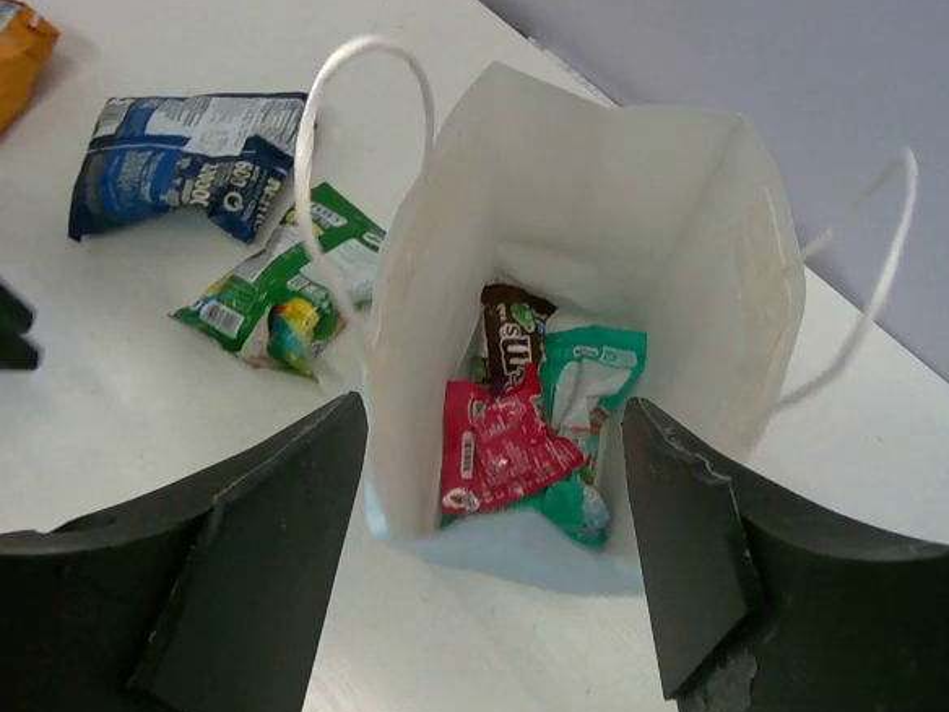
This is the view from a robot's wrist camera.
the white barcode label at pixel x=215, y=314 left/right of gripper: left
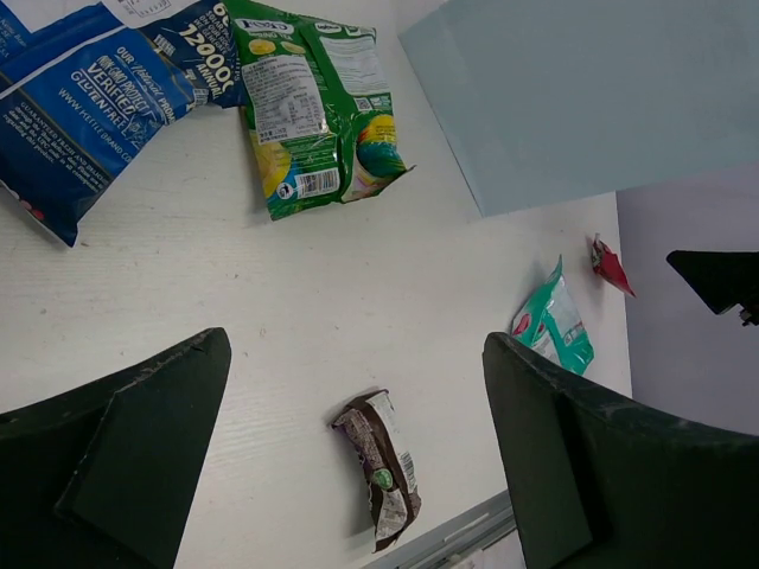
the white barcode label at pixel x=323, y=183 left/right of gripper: left
